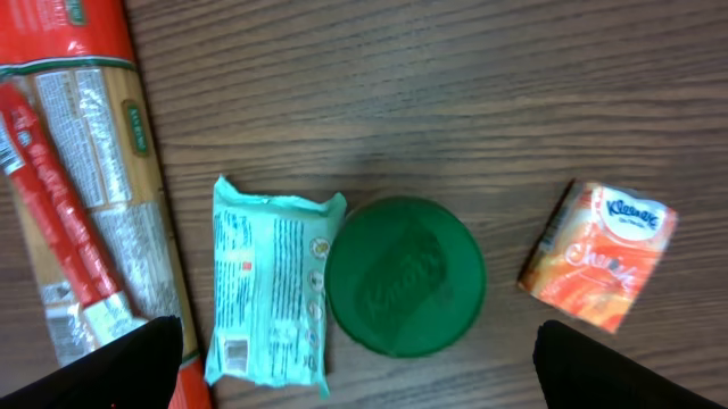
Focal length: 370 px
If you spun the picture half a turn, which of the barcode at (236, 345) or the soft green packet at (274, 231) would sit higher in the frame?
the barcode

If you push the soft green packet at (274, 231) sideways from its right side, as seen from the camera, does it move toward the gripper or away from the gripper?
away from the gripper

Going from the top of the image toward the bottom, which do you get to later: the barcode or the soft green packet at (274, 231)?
the barcode

